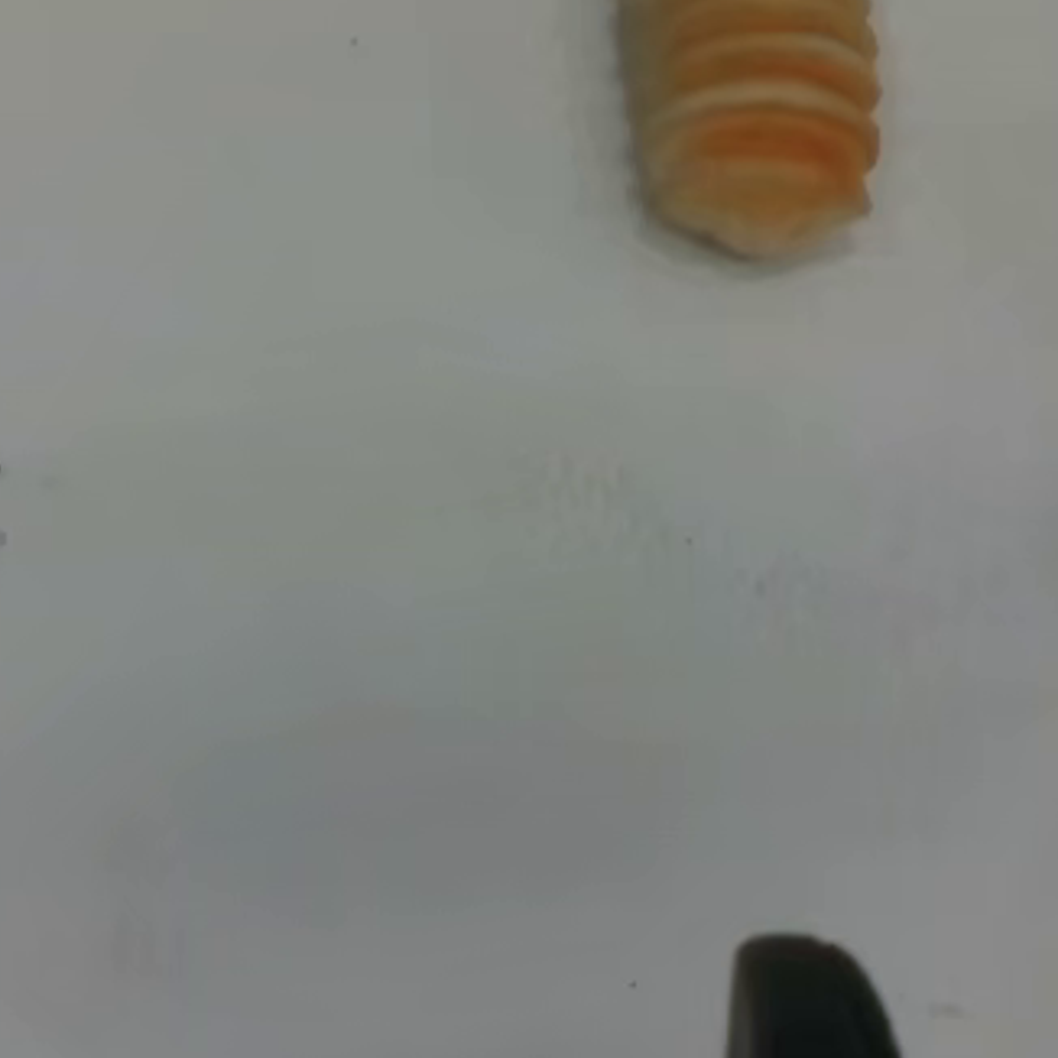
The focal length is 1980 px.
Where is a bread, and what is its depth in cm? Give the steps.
Position in the image: (744, 27)
Opposite edges: (618, 48), (874, 34)
Span in the image = sqrt((874 - 618)**2 + (48 - 34)**2) = 256 px
Real span ~ 6.9 cm
Depth = focal length * real span / span in the image = 1980 * 6.9 / 256 = 53.4 cm
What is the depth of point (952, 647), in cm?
47.3
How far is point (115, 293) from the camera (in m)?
0.525
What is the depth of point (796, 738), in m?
0.464
